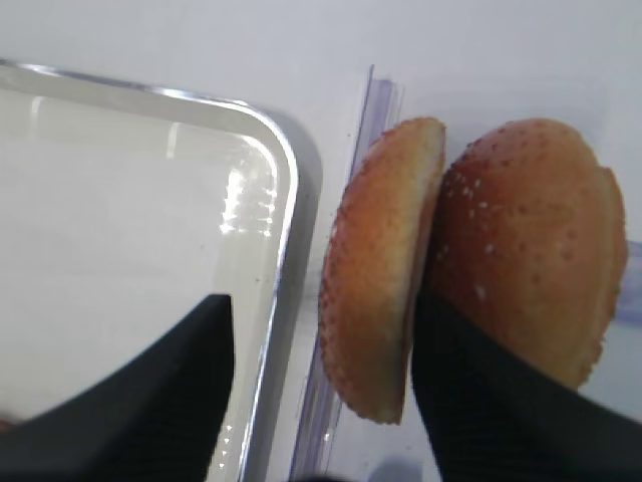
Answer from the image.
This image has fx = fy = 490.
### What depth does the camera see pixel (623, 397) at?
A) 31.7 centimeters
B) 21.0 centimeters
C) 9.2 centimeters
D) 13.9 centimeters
B) 21.0 centimeters

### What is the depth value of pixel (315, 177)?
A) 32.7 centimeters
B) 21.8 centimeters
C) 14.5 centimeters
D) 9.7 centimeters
B) 21.8 centimeters

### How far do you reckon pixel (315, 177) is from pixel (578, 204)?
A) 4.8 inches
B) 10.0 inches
A) 4.8 inches

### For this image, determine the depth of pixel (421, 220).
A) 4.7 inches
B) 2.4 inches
A) 4.7 inches

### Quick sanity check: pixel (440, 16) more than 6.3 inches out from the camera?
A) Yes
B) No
A) Yes

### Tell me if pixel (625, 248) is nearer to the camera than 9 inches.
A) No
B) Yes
B) Yes

